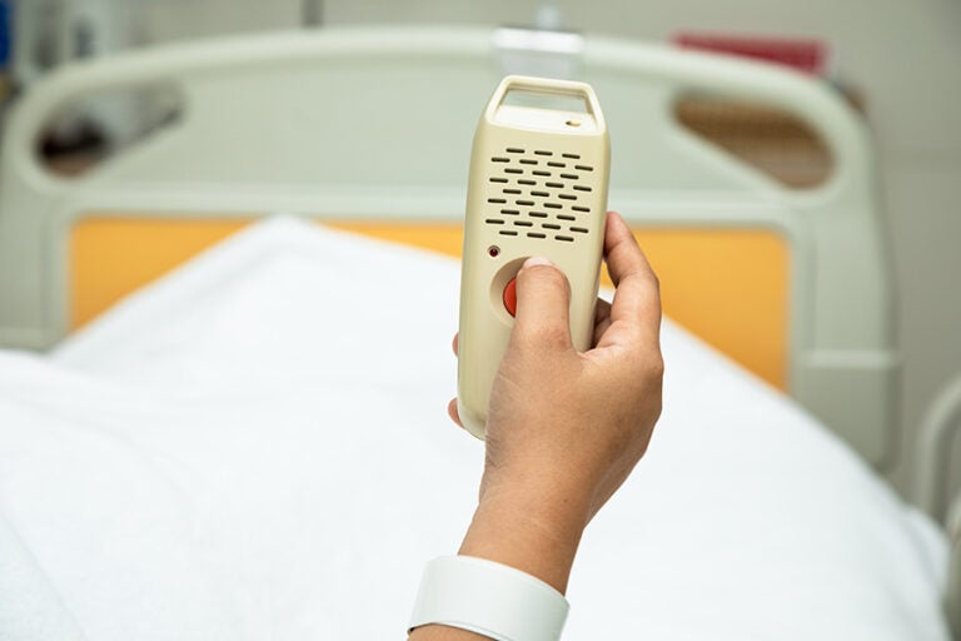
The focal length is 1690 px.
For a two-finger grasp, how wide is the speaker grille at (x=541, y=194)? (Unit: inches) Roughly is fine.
~2 in
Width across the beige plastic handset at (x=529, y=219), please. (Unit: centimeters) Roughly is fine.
~7 cm
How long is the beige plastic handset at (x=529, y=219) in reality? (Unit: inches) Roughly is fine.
~7 in
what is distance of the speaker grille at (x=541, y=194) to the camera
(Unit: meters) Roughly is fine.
~0.79 m
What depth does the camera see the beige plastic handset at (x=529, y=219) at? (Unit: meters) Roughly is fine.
~0.79 m
